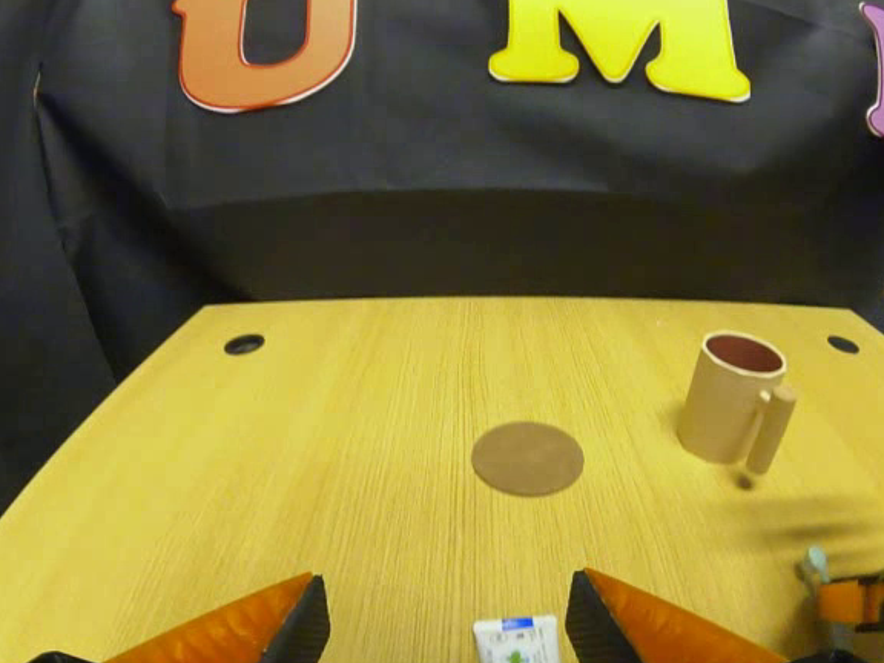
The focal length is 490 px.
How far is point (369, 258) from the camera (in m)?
0.62
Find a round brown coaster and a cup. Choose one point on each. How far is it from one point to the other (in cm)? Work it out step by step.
Round brown coaster: pixel (525, 455), depth ≈ 36.2 cm
Cup: pixel (737, 412), depth ≈ 31.7 cm
Gap across the image ≈ 16.0 cm
Depth gap = 36.2 − 31.7 = 4.5 cm
Straight-line distance = √(gap across the image² + depth gap²) = √(16.0² + 4.5²) = 16.6 cm
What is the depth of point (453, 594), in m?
0.26
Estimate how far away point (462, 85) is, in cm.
50.7
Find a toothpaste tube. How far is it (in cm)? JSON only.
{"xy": [511, 639], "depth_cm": 22.8}
